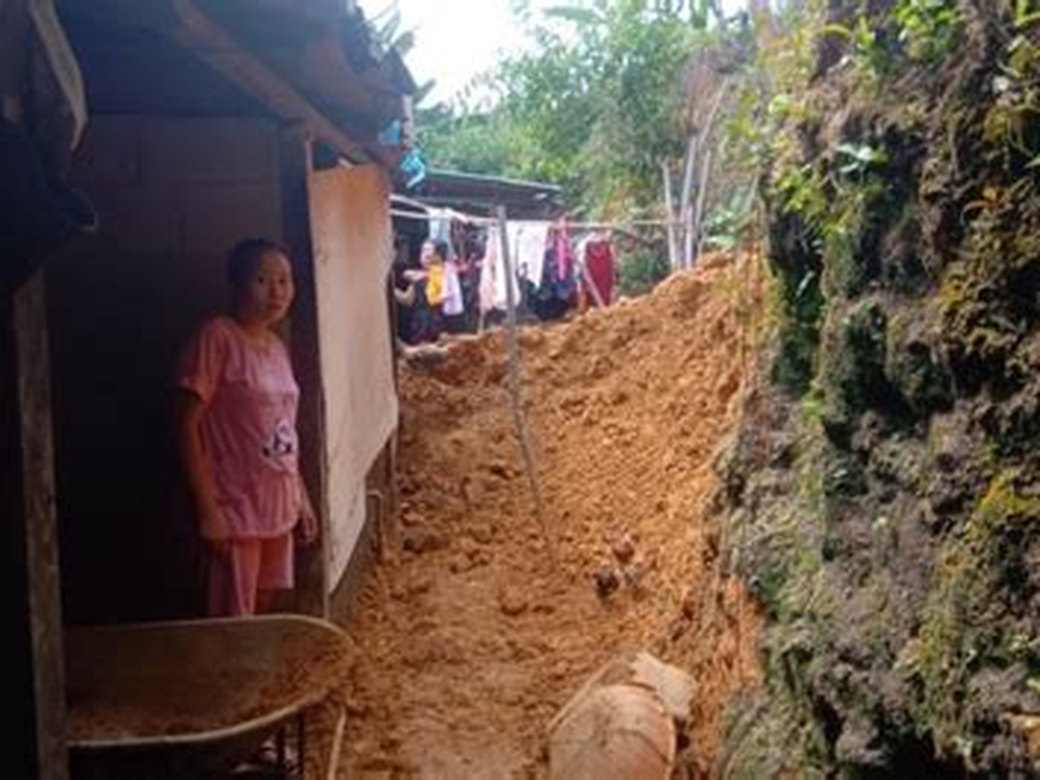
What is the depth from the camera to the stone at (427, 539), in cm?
761.1
